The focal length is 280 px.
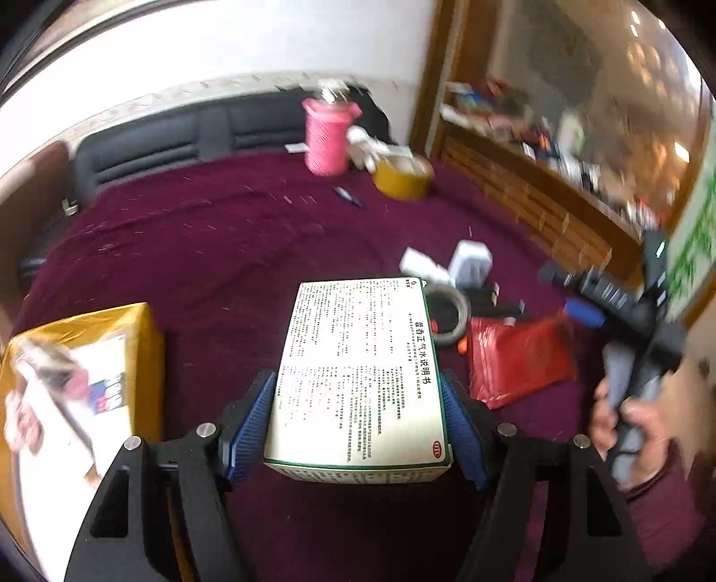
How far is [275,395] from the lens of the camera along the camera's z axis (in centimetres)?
10.5

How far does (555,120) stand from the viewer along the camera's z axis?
0.772 meters

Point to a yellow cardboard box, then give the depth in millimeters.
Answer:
(134, 326), 163 millimeters

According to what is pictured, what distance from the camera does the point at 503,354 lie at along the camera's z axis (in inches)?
8.01

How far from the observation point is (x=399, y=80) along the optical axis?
1375 mm

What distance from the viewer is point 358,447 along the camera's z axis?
85 millimetres

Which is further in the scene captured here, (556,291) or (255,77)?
(255,77)

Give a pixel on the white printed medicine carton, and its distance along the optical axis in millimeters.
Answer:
(358,358), 115 millimeters

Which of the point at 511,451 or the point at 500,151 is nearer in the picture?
the point at 511,451

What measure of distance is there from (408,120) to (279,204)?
5.702ft

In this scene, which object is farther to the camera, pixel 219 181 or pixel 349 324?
pixel 219 181

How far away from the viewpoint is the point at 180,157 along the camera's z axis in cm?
101.7

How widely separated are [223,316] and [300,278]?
0.295 ft

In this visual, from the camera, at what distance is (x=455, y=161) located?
1.188 meters

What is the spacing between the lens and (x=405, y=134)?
1689 mm

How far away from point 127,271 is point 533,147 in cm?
127.6

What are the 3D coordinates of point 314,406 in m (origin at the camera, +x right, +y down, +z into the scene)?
(-0.016, 0.040, 0.099)

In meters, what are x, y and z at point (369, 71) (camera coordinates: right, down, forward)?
(0.082, -1.443, 1.281)

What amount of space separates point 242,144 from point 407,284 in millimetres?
1387
